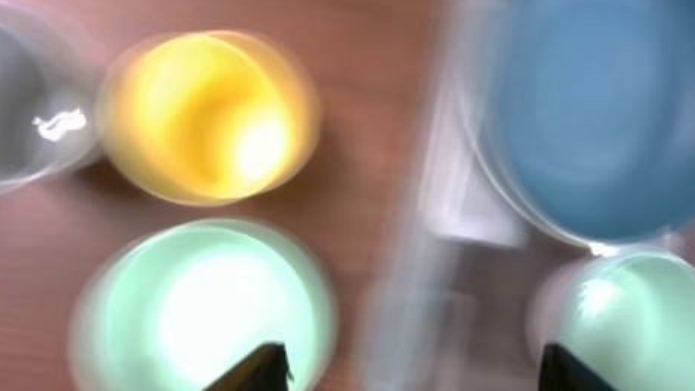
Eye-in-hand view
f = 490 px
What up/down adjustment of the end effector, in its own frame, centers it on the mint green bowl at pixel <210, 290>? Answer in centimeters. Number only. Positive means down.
11
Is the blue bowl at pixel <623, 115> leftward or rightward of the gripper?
right
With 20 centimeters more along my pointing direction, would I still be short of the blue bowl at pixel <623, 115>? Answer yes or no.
Yes
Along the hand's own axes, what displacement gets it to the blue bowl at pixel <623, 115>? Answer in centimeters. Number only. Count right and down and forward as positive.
(16, 4, 29)
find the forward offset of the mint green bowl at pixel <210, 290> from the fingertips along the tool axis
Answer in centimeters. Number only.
17
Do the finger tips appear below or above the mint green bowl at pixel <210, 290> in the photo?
Below
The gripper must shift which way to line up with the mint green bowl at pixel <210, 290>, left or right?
left
